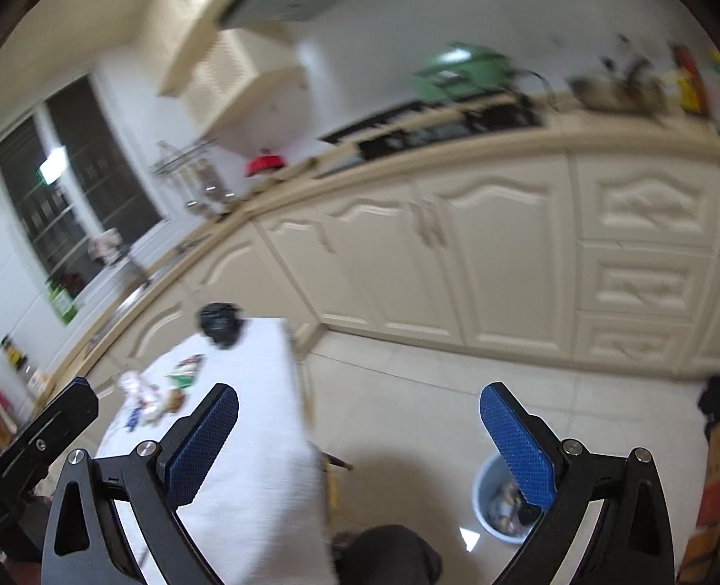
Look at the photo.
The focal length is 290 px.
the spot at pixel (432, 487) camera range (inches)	29.7
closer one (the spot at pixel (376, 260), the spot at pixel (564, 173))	spot at pixel (564, 173)
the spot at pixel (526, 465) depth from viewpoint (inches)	2.7
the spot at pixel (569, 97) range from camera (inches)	25.1
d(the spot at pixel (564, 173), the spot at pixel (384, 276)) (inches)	27.3
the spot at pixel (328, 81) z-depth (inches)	46.0
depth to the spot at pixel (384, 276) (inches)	41.0
